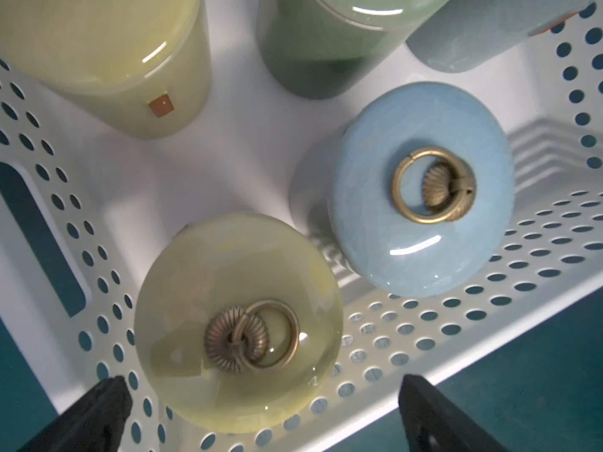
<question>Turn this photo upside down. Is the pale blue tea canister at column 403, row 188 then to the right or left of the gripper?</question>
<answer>left</answer>
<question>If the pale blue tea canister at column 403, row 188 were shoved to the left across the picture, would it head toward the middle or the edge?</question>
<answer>the middle</answer>
